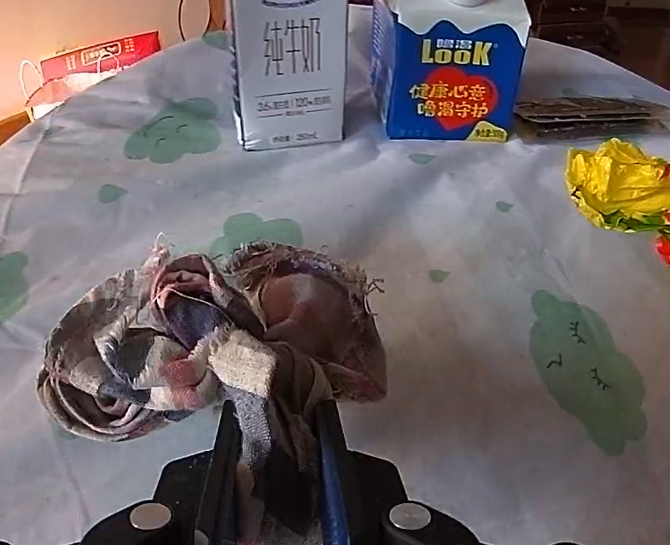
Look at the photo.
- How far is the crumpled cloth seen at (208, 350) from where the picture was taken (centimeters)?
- around 11.4 centimeters
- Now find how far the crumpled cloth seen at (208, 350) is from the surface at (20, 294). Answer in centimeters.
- around 12.1 centimeters
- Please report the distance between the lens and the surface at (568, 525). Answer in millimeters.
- around 139 millimeters
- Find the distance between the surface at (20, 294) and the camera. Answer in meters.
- around 0.185 meters
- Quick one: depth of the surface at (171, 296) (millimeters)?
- around 122 millimeters
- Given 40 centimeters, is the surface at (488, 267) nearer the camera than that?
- yes
